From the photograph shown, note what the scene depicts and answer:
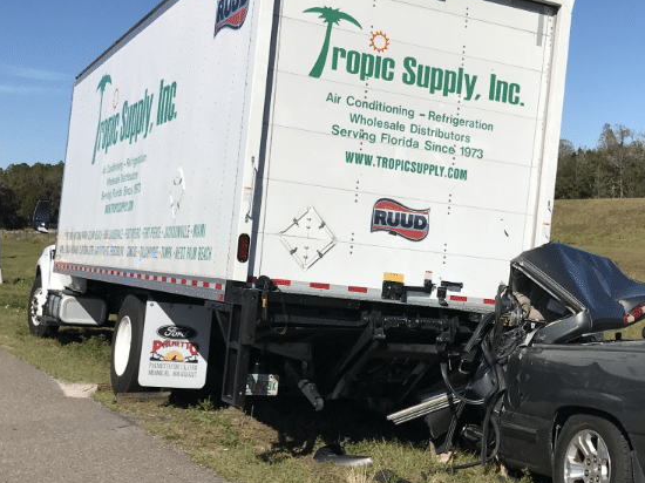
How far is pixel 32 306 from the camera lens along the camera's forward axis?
15050 millimetres

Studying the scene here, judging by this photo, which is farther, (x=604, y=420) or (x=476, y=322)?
(x=476, y=322)

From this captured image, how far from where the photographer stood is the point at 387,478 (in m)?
6.21

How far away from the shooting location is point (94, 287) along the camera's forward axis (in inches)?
513

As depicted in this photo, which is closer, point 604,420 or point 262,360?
point 604,420

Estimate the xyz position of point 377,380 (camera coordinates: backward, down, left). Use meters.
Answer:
(-7.47, 1.19, -0.47)

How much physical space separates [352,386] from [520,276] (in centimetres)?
172

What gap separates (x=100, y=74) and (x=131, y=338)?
4401mm

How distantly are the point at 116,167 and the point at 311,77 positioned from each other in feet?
14.7

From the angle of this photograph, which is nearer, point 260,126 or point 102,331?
point 260,126

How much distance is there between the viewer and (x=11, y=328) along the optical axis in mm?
15915

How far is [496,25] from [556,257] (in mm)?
2167

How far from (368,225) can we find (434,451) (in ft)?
6.23

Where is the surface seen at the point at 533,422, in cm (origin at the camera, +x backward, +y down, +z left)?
(-583, 123, -142)

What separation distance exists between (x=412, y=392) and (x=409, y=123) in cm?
232

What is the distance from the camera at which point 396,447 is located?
739cm

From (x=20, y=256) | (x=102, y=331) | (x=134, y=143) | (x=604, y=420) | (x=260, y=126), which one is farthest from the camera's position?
(x=20, y=256)

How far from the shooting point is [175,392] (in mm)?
9942

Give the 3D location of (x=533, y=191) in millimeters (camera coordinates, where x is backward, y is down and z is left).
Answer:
(-7632, -439, -1852)

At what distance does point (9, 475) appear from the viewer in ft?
20.6

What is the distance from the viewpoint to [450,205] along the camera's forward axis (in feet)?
24.0

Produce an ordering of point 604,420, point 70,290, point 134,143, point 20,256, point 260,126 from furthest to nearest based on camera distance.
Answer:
point 20,256, point 70,290, point 134,143, point 260,126, point 604,420

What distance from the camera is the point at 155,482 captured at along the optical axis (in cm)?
618
